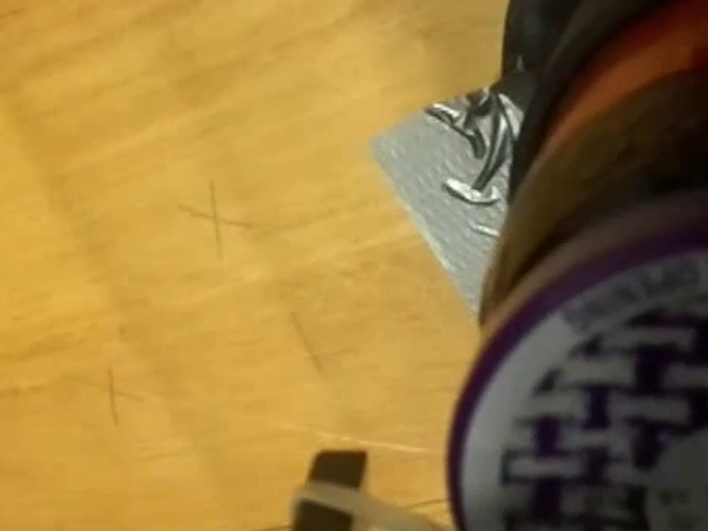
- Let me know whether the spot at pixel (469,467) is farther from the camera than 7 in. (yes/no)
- No
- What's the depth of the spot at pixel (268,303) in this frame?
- 11.4 in
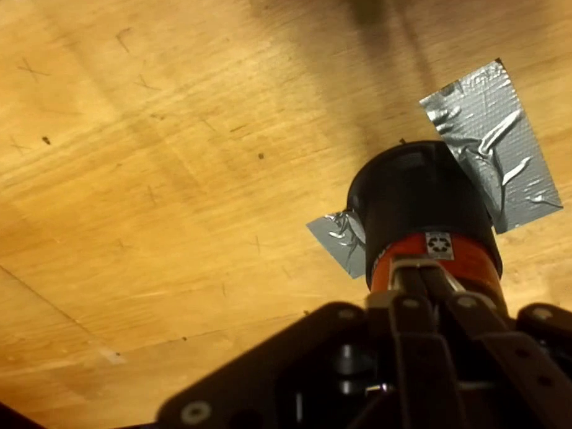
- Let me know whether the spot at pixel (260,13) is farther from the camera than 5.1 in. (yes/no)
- Yes
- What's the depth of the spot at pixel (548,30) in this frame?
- 9.0 in
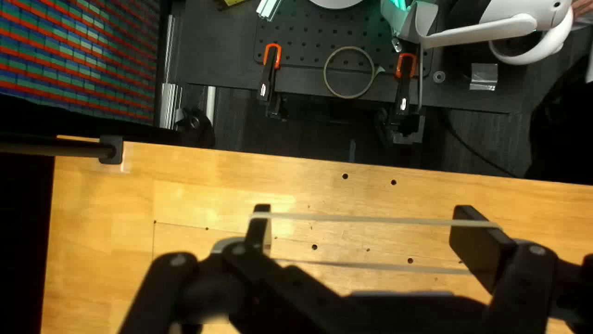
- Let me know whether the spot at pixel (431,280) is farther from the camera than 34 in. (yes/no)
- No
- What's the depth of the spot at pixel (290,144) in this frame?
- 56.8 in
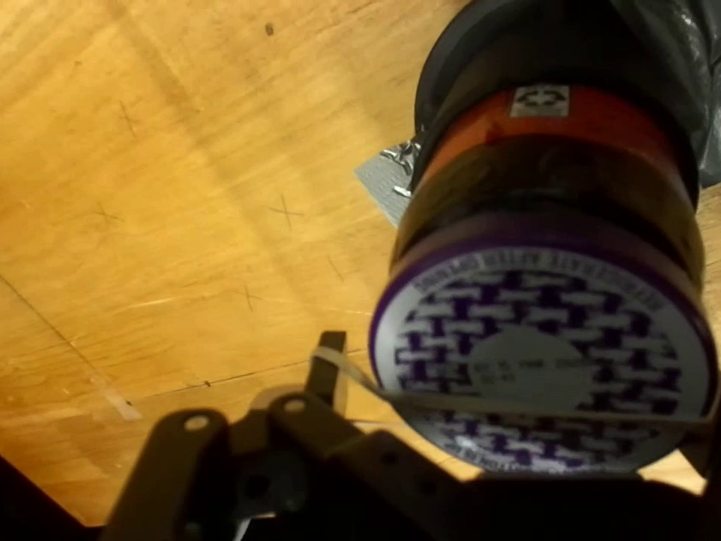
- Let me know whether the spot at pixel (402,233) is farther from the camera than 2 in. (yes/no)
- Yes
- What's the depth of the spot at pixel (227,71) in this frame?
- 9.5 in
